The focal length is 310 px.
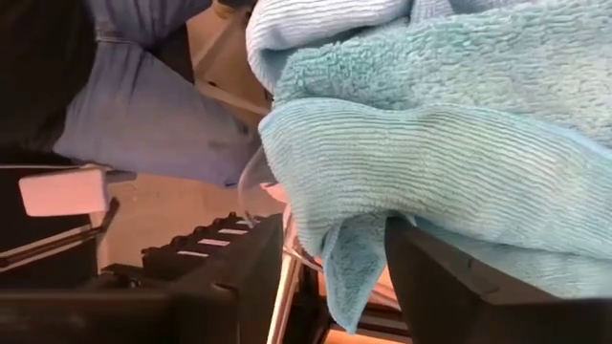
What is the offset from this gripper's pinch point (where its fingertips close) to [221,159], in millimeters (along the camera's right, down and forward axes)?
(-185, -48, 512)

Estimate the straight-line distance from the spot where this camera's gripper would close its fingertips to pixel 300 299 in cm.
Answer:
19.4

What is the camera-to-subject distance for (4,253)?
1203mm

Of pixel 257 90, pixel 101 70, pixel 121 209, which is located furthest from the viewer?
pixel 121 209

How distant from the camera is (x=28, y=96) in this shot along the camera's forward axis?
53.9cm

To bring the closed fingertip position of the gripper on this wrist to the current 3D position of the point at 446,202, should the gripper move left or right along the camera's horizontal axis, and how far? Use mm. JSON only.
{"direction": "right", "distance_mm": 33}

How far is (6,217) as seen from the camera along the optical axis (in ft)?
3.964

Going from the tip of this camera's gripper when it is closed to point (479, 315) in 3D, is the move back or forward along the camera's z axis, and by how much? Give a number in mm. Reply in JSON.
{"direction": "back", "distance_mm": 52}

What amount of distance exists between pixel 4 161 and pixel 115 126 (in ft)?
0.909

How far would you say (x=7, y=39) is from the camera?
1.580 ft

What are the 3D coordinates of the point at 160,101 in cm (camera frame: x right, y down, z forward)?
(-29.8, -14.5, 62.1)

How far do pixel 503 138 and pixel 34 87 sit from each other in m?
0.709

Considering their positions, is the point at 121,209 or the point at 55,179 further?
the point at 121,209

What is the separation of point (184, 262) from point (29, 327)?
352 mm

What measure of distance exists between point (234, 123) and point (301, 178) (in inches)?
22.69

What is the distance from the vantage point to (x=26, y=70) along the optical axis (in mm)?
517

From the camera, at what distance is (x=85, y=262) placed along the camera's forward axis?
1499 millimetres

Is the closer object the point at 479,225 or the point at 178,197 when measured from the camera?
the point at 479,225

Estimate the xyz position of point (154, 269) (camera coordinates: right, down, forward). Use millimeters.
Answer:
(-180, 112, 361)

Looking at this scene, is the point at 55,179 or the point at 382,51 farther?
the point at 55,179

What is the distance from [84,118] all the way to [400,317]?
660 mm

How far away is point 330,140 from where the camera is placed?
4.07 inches

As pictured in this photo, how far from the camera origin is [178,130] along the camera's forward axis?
61.5 cm

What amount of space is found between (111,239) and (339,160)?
5.955 ft

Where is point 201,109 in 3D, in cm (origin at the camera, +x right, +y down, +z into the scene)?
(-22.0, -13.2, 63.6)

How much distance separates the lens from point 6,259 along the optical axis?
1.208 m

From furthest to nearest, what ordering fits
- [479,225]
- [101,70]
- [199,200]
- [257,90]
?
[199,200]
[257,90]
[101,70]
[479,225]
